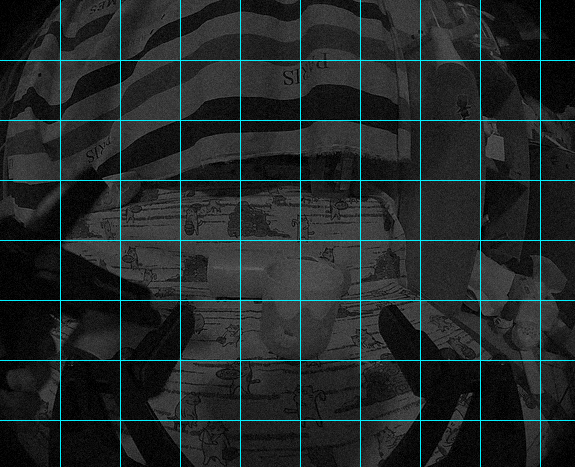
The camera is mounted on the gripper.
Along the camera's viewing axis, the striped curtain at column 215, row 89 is 28.6 cm out.
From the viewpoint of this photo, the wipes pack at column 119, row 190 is 32.9 cm away.
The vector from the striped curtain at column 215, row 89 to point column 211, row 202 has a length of 19.8 cm.
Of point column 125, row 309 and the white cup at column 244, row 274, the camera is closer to point column 125, row 309.
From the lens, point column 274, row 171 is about 52.1 cm away.
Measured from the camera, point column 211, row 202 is 36.6 cm away.
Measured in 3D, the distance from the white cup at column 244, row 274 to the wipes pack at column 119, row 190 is 30.5 cm.
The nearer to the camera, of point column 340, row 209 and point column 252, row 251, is point column 252, row 251.
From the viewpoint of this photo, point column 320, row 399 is 16.6 cm away.
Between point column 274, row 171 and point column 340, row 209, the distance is 20.4 cm.
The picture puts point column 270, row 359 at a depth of 21.8 cm.
